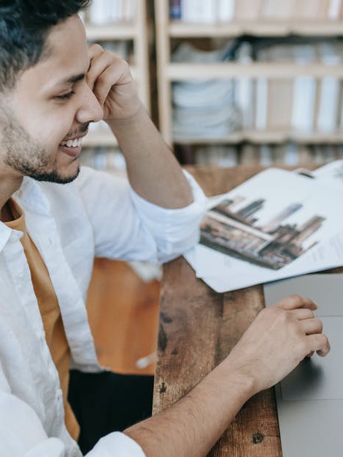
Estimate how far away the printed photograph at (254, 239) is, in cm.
124.1
